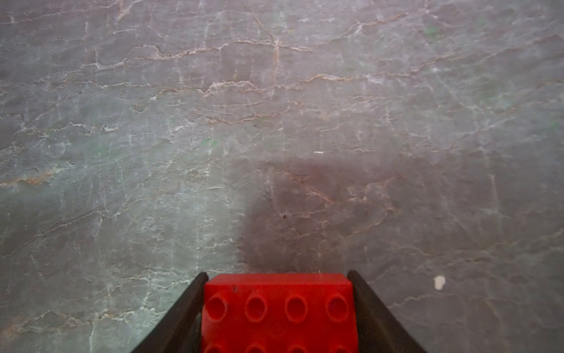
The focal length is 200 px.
Q: What distance is the red lego brick at (265,313) from the robot's fingertips, in millimeters?
A: approx. 25 mm
